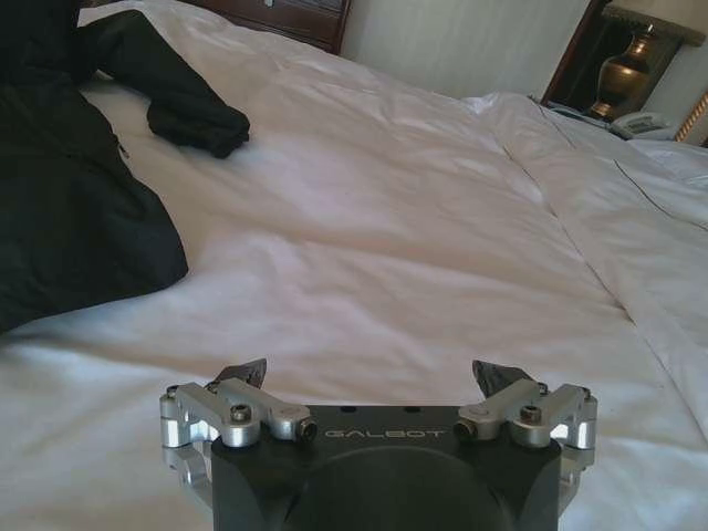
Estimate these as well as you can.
Query: What depth does the camera see point (582, 143) at, in centimeters? Leave out the unit.
Result: 107.6
Query: Next: depth of point (425, 102) minus depth of point (334, 384). In centimeters, please. Leave out the unit.
Result: 97.1
Query: I'm wondering how far point (334, 384) is from point (644, 443). In centimeters, please. Leave out the unit.
Result: 24.3
Query: Say how much deeper point (65, 39) sits than point (644, 443). In centimeters, please. Leave out the unit.
Result: 19.4
Query: Report the depth value at point (113, 387). In centimeters, please. Leave out the unit.
Result: 25.7
Query: Find the distance between point (113, 387) and point (65, 39). In centimeters, please. Leave out the unit.
Result: 48.3
